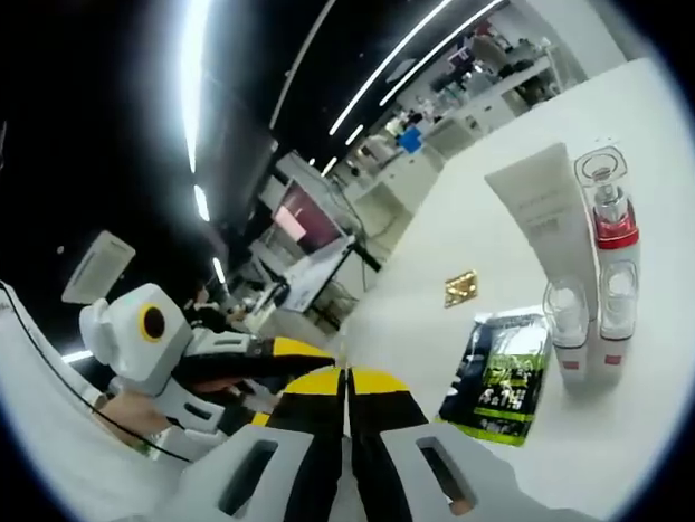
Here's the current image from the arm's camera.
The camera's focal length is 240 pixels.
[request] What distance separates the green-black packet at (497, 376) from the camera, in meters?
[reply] 0.20 m
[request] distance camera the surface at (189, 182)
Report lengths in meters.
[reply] 2.45 m
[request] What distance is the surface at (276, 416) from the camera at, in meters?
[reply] 0.06 m
